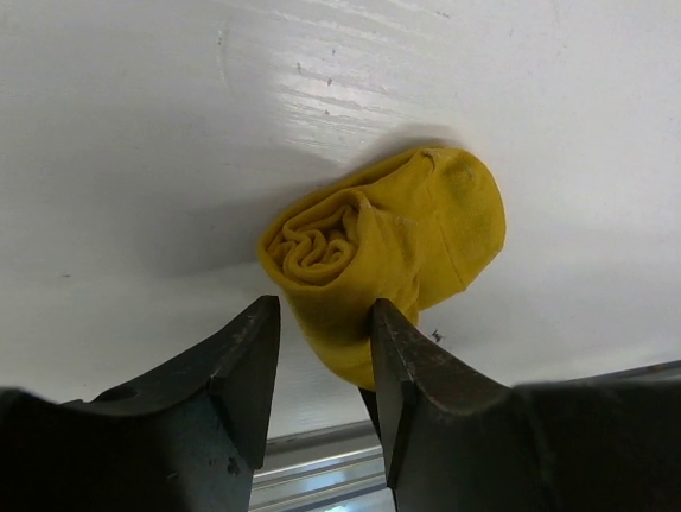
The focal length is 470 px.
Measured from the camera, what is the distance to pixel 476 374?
0.085 meters

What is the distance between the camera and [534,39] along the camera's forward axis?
0.493ft

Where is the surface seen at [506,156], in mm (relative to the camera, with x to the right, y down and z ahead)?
(65, -39, 180)

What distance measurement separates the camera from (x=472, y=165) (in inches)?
6.40

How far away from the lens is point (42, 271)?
0.441ft

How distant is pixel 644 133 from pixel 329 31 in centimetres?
16.3

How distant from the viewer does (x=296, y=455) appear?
0.278 m

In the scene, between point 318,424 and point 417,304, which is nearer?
point 417,304

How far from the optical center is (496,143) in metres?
0.174

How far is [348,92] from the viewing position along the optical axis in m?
0.136

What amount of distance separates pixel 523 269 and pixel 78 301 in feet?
0.659

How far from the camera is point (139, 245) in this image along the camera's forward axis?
14.2 cm

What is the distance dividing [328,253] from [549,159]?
10.9cm

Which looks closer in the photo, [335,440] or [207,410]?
[207,410]

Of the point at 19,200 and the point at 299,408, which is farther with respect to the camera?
the point at 299,408

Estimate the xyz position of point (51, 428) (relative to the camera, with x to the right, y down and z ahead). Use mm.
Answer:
(-25, 15, 40)

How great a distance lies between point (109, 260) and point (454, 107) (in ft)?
0.398

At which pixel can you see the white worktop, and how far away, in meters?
(137, 106), 0.116 meters
